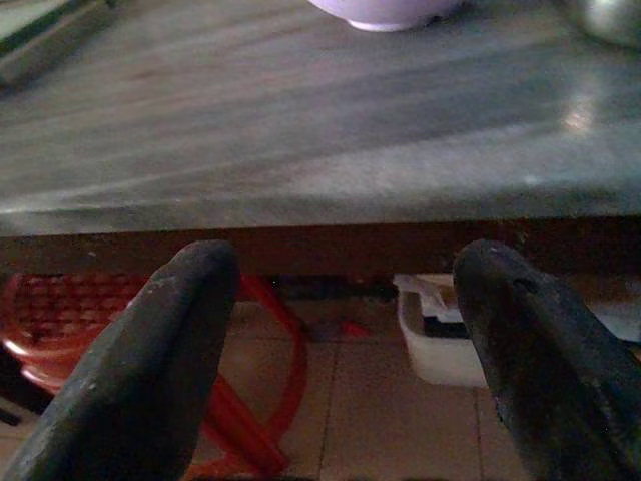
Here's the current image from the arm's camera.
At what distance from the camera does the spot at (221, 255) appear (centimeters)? 9.1
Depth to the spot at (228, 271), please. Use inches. 3.7
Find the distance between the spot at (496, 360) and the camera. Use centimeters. 8.3
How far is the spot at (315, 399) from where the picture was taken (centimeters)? 83.9
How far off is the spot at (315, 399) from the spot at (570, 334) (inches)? 32.8
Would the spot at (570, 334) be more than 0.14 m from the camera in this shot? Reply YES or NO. NO
